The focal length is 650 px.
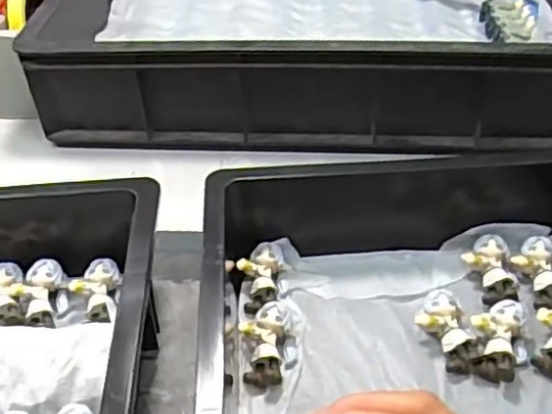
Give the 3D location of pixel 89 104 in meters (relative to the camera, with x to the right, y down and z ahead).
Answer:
(-0.195, -0.108, 0.676)

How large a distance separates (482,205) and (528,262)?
0.076 m

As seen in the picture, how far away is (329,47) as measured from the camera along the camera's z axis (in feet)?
1.958

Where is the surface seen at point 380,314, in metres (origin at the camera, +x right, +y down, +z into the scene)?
(0.080, 0.082, 0.501)

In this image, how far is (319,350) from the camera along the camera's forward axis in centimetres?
48.0

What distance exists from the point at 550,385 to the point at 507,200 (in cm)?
17.0

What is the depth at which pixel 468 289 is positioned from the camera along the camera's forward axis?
0.521 metres

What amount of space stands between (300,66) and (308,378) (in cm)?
29.4

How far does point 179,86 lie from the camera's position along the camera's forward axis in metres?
0.636

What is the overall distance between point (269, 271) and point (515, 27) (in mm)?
431

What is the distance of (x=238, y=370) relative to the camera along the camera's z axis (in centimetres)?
46.2

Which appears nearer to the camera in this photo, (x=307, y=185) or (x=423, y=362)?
(x=423, y=362)

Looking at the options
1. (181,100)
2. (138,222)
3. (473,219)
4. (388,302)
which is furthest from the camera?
(181,100)

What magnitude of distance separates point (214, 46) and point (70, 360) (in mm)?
311

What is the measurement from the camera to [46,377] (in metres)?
0.446

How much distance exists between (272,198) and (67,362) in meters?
0.228

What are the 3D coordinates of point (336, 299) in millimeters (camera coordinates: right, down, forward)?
(47, 73, 515)

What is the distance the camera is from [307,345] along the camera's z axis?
1.585ft

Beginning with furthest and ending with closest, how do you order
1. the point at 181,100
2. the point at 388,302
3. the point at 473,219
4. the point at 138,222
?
the point at 181,100
the point at 473,219
the point at 388,302
the point at 138,222

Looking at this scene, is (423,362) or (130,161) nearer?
(423,362)

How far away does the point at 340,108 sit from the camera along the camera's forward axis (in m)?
0.639

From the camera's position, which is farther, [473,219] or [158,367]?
[473,219]

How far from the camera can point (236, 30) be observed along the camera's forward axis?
77.7 cm
